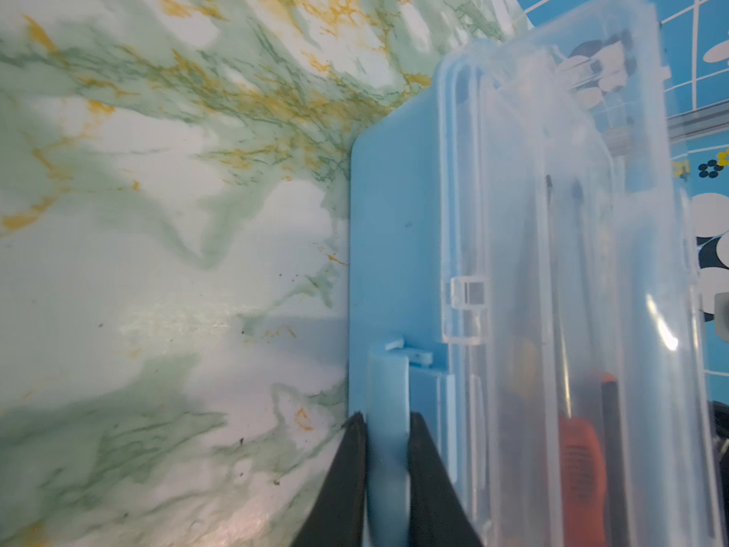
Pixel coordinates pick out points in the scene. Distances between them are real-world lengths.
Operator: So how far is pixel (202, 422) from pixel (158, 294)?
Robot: roughly 0.047 meters
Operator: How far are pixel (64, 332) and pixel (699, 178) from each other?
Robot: Looks like 0.854 meters.
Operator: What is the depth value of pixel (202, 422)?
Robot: Close to 0.122 meters.
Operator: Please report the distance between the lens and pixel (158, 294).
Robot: Looks like 0.114 meters.
